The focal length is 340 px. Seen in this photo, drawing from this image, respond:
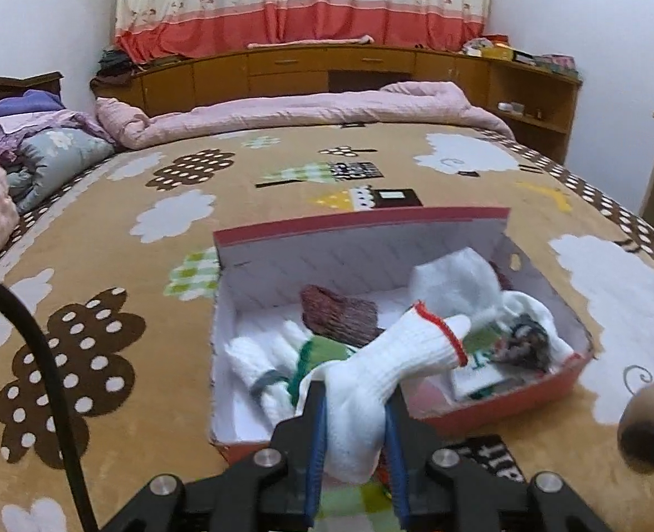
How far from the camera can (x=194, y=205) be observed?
567 millimetres

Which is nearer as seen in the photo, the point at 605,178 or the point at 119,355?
the point at 119,355

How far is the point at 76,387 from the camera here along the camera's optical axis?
9.80 inches

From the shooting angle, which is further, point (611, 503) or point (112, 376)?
point (112, 376)

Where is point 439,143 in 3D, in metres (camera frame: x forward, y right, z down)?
(0.821, 0.287, -0.328)

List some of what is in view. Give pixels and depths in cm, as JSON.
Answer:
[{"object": "brown cartoon blanket", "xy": [87, 315], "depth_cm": 34.0}, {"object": "red cuff", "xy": [398, 359], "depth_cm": 11.1}, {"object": "red cardboard box", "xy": [510, 401], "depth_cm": 18.7}]

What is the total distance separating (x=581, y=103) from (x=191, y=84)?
2.471 metres

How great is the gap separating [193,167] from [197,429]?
68.0 centimetres

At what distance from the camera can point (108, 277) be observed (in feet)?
1.332

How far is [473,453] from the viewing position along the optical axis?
7.52 inches

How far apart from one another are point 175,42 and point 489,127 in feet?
7.417

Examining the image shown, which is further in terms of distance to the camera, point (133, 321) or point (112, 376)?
point (133, 321)

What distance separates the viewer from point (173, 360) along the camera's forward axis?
27.5cm

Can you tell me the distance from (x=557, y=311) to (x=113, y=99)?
1468 millimetres

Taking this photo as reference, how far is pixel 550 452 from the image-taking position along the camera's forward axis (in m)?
0.179

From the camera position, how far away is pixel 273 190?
58.5cm

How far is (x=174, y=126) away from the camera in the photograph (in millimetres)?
1031

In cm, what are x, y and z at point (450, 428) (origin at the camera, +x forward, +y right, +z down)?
(19.1, 7.9, 10.4)
